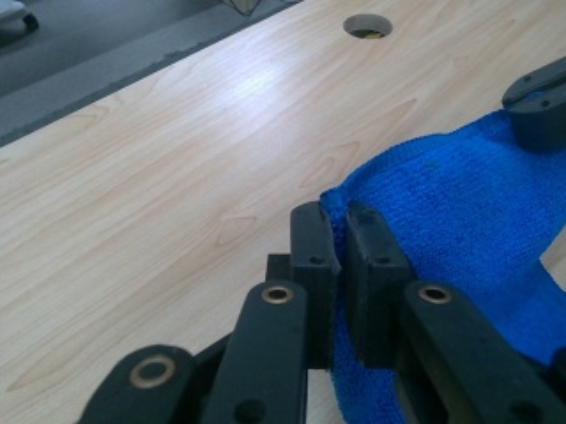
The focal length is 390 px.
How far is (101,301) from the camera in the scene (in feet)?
0.723

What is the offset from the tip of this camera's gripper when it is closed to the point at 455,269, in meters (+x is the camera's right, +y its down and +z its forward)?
(0.048, 0.013, 0.020)

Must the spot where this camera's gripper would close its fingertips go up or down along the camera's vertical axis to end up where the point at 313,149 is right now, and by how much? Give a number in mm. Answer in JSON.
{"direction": "up", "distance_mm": 54}

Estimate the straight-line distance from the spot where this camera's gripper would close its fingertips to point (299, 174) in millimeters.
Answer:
161

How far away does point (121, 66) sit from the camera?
1.378 meters

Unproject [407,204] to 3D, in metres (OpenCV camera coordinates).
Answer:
(0.037, -0.002, 0.113)

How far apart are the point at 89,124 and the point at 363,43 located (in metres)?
0.256

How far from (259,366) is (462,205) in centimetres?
9.7

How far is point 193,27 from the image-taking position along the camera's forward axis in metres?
1.515

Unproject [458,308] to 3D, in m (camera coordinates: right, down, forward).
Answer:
(0.029, 0.016, 0.063)

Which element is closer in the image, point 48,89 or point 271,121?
point 271,121

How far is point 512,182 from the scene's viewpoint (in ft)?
0.438

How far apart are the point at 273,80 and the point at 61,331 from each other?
0.809 ft

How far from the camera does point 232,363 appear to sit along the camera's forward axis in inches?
2.20

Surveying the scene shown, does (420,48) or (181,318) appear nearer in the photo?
(181,318)

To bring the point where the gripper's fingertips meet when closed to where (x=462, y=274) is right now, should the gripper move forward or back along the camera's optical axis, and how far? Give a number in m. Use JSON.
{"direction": "forward", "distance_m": 0.023}

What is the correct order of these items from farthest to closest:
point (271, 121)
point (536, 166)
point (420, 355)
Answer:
point (271, 121) → point (536, 166) → point (420, 355)

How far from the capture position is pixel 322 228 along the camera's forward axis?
93 millimetres

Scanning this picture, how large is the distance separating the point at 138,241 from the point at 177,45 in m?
1.393

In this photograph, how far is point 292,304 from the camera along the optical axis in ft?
0.223

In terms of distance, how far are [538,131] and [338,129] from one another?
0.550 ft

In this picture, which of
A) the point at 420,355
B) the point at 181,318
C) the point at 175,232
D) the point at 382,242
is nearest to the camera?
the point at 420,355

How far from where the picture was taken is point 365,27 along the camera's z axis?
0.383 metres

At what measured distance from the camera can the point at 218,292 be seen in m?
0.220

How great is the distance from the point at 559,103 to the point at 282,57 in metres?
0.267

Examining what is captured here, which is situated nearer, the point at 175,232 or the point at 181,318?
the point at 181,318

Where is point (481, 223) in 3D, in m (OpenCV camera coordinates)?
(0.069, 0.004, 0.131)
